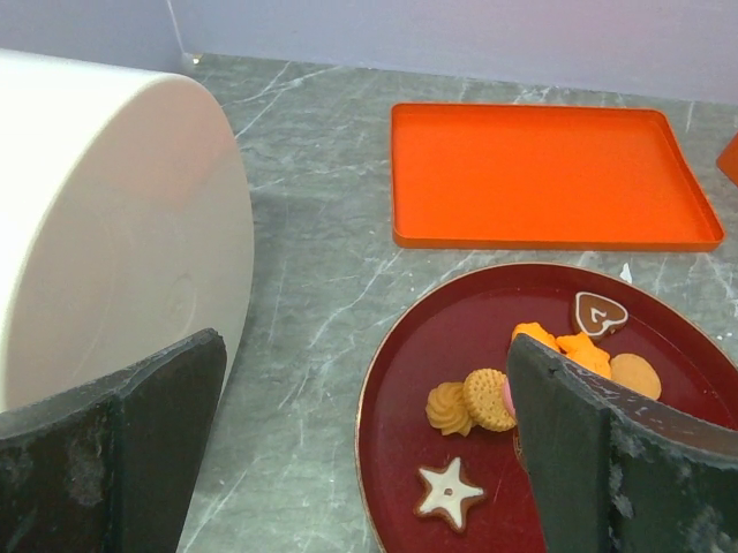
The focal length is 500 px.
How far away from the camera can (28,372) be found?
0.564 ft

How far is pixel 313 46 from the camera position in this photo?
631 millimetres

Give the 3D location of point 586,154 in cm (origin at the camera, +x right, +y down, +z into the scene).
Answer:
(24.1, -13.5, 54.2)

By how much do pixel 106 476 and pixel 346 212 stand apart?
0.419m

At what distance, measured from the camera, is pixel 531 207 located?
498 mm

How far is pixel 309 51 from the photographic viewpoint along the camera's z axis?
63.7 centimetres

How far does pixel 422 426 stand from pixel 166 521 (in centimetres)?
27.6

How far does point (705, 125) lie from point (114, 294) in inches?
25.73

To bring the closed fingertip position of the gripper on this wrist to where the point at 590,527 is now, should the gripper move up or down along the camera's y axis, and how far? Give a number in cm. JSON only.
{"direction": "down", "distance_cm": 2.7}

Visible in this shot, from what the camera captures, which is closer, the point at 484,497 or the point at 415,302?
the point at 484,497

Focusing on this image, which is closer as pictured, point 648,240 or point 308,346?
point 308,346

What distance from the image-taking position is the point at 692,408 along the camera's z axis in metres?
0.376

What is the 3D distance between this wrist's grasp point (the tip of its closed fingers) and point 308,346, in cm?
26.9

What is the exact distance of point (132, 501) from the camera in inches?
3.78

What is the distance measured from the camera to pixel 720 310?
431 millimetres

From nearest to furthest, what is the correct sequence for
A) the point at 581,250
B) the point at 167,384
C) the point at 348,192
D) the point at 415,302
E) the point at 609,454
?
the point at 609,454 → the point at 167,384 → the point at 415,302 → the point at 581,250 → the point at 348,192

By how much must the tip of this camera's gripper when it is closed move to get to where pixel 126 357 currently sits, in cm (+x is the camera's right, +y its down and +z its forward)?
(-11.0, 1.9, 8.2)

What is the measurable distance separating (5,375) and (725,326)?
0.502 metres

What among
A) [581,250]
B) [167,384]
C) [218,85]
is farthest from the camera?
[218,85]

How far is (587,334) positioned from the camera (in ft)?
1.300

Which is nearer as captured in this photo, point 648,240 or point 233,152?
point 233,152

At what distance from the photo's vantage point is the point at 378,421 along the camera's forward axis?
1.214 feet

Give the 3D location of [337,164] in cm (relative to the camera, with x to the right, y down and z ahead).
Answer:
(-3.3, -12.0, 53.5)

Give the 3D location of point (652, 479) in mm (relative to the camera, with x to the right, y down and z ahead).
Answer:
(39, 28, 67)

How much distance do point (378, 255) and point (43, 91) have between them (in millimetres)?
301

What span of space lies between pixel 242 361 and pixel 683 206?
45.9cm

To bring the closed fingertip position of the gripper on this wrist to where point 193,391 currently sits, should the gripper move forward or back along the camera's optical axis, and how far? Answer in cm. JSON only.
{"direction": "back", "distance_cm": 2.4}
